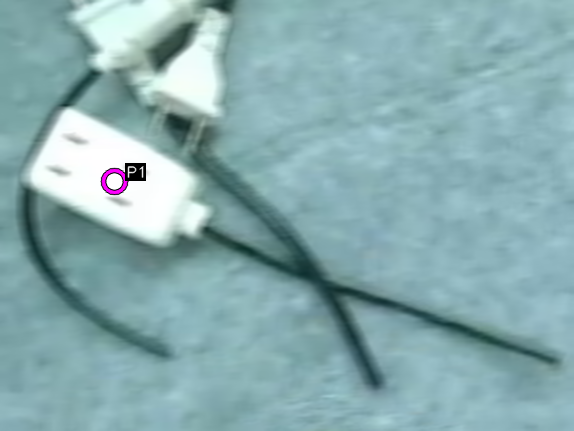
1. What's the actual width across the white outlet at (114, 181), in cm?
Close to 3.0 cm.
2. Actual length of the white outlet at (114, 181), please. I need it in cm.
That's around 5.7 cm.
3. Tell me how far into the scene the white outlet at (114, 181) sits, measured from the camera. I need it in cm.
Somewhere near 26.2 cm.
